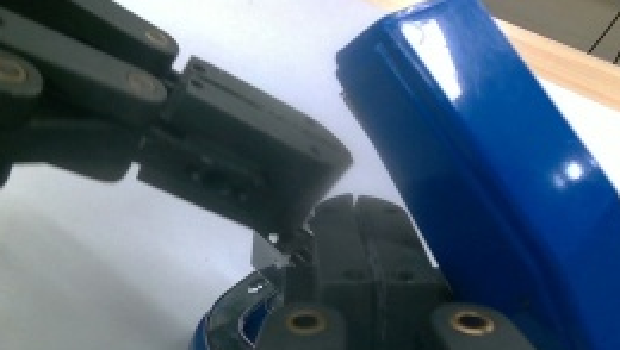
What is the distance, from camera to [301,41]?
0.277 metres

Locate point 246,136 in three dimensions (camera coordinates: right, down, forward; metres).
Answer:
(-0.012, -0.007, 0.101)

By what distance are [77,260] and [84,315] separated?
21mm

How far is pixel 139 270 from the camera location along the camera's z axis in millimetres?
158

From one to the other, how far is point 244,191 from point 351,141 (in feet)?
0.379

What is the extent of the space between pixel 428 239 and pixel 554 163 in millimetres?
19

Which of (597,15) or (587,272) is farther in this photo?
(597,15)

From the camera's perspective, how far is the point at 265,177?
0.106 metres

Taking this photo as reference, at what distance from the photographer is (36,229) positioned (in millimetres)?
166

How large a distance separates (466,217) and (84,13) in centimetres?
8.0

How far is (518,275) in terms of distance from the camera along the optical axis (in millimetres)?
64

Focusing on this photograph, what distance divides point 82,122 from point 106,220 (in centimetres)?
9.6

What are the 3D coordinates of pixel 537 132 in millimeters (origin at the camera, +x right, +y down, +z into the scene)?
(30, -6, 68)

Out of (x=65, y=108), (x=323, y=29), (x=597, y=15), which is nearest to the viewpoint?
(x=65, y=108)

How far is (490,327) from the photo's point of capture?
0.055 metres

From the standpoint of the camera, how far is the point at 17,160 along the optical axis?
0.259 feet

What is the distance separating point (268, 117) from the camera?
0.106m

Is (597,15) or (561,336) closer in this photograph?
(561,336)

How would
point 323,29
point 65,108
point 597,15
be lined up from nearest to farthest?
point 65,108 < point 323,29 < point 597,15

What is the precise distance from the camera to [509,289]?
0.065 meters

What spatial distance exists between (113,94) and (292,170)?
37mm

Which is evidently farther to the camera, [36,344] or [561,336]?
[36,344]

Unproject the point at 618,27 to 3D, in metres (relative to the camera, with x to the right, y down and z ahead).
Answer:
(0.697, -0.332, 1.184)
